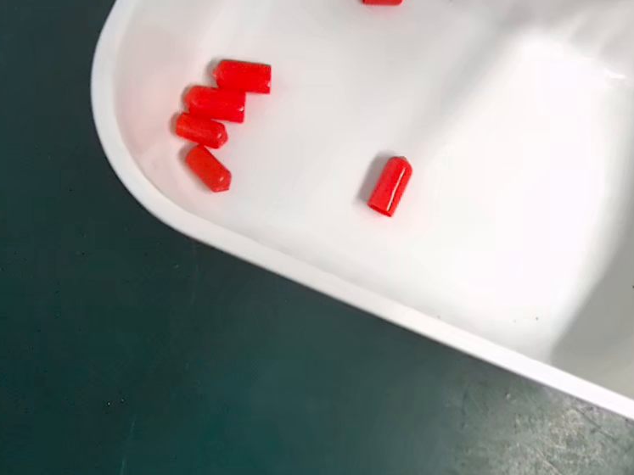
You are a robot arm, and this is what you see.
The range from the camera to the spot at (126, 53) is 0.187 m.
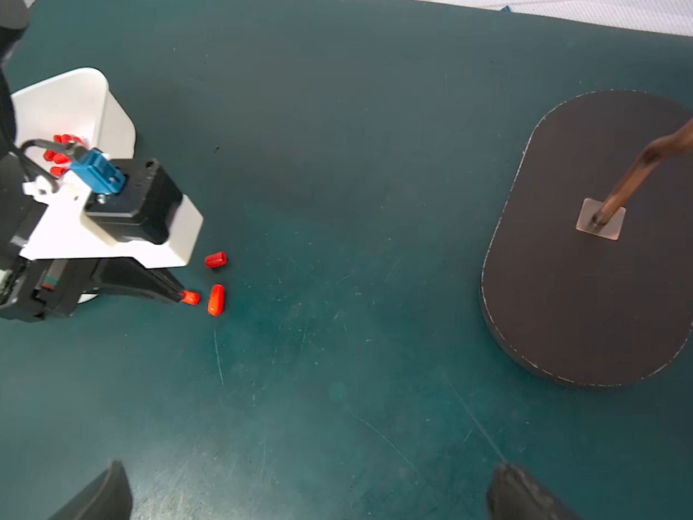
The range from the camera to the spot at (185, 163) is 0.409 m.
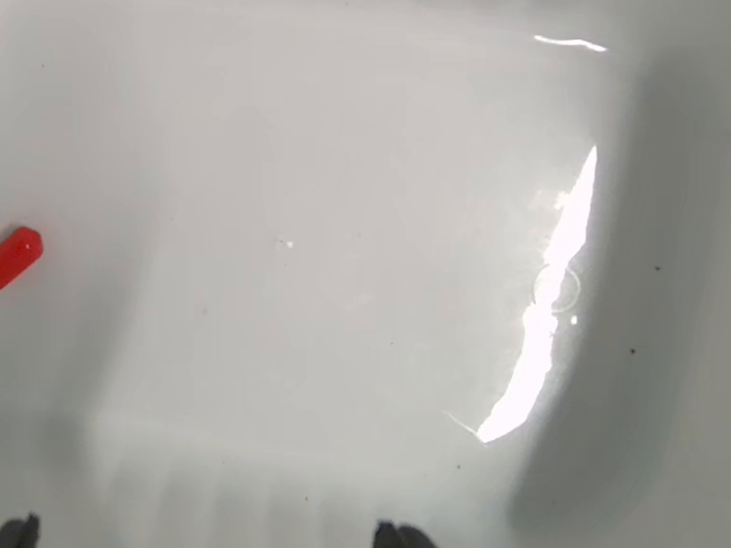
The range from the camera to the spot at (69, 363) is 0.177 m.
